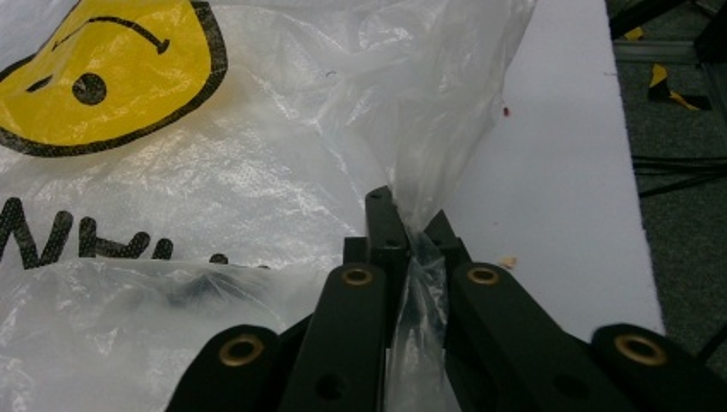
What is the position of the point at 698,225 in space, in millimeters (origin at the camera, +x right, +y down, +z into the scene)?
(770, 46, 848)

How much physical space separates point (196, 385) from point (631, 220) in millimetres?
151

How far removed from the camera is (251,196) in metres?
0.15

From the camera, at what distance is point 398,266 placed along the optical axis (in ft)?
0.27

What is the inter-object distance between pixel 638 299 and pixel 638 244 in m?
0.02

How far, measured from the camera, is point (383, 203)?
0.357ft

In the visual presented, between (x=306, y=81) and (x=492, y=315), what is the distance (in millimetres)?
144

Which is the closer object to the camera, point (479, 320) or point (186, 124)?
point (479, 320)

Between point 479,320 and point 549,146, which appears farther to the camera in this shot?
point 549,146

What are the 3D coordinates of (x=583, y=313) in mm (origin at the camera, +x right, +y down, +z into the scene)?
(73, 36, 123)

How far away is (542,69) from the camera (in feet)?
0.59

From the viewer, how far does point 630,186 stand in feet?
0.47

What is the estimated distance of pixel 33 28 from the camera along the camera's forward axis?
0.732 ft

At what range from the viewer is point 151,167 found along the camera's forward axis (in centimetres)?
16.2

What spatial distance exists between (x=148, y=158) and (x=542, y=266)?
0.550 ft

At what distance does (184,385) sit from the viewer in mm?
53

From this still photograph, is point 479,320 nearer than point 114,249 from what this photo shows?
Yes
